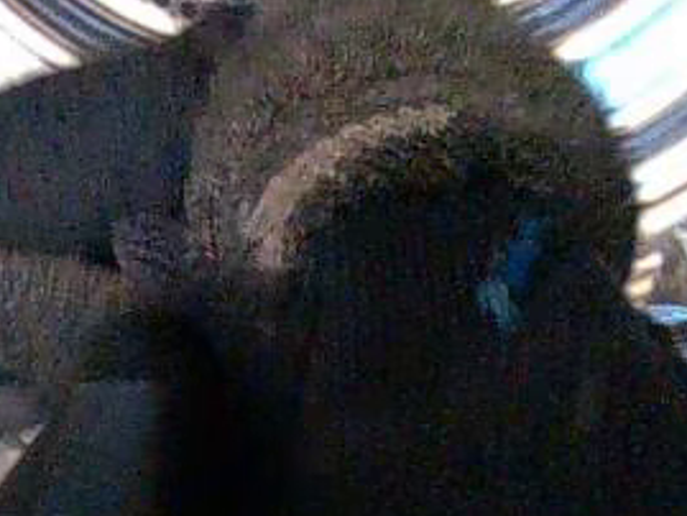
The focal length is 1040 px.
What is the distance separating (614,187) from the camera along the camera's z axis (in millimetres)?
87

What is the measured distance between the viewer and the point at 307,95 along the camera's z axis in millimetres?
86

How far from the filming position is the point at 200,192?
8.8 cm

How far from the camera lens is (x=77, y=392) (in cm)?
7.1

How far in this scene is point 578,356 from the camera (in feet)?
0.227

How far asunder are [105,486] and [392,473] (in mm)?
18

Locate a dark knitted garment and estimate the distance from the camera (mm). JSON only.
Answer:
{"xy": [402, 47], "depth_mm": 88}

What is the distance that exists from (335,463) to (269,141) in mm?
30

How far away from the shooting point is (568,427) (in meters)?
0.066

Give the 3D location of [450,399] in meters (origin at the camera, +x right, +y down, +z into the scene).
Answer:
(0.007, 0.009, 0.066)

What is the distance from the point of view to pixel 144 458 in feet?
0.212

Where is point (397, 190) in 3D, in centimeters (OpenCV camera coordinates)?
(0.4, -0.5, 7.7)

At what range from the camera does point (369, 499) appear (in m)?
0.063

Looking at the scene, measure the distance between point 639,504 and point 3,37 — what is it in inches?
17.01
